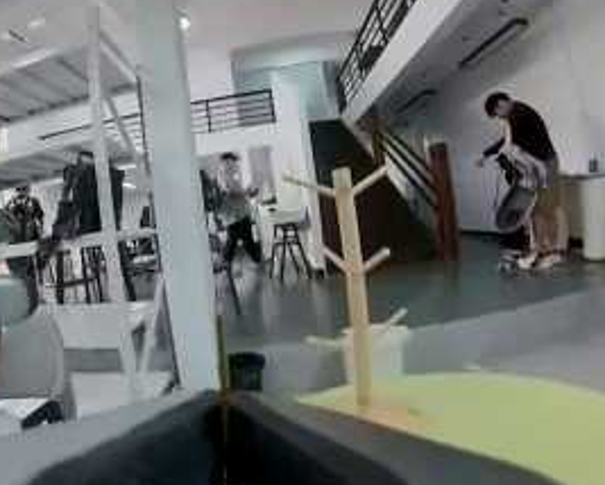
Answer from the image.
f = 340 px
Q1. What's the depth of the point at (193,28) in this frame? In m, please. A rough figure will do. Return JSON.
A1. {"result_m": 6.7}

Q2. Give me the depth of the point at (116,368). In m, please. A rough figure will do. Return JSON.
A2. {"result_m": 2.0}

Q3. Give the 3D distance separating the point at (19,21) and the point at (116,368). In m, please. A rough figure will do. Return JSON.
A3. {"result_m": 2.7}

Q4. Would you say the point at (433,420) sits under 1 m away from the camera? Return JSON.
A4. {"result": true}

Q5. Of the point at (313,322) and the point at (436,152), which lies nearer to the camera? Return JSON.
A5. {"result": "point at (313,322)"}

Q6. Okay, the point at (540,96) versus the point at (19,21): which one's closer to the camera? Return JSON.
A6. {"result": "point at (19,21)"}

